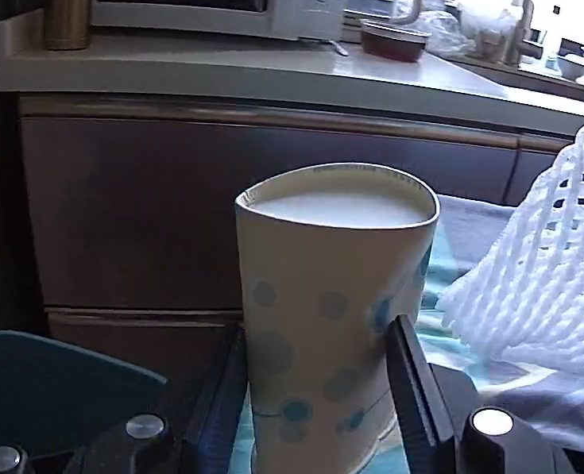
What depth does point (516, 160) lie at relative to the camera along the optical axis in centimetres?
72.0

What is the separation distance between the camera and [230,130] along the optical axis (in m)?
0.605

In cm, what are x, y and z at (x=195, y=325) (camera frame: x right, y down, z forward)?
(-14.9, 13.6, 73.3)

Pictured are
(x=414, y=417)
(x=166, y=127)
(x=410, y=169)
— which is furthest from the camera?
(x=410, y=169)

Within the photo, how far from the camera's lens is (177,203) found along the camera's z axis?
2.104 ft

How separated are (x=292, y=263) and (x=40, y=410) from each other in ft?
1.088

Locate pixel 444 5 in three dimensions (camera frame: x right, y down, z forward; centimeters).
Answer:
(38.9, -59.3, 111.1)

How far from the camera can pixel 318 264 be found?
10.5 cm

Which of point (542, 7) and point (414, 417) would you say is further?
point (542, 7)

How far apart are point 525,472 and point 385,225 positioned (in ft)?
0.221

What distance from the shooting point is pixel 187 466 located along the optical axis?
7.5 cm

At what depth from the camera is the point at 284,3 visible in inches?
27.04

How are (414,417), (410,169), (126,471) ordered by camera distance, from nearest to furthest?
(126,471), (414,417), (410,169)

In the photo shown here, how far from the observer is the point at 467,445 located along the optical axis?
0.248 ft

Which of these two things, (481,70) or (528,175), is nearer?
(528,175)

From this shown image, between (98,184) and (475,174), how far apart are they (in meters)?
0.551

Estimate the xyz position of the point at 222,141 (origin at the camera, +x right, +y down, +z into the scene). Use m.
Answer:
(-0.089, -0.120, 0.610)

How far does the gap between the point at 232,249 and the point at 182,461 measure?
62.5 cm

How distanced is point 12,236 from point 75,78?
255 millimetres

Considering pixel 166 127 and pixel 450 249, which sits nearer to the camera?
pixel 450 249

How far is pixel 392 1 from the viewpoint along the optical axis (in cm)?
96.4

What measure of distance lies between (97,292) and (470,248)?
0.534 metres

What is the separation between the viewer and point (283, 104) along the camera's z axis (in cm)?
61.2
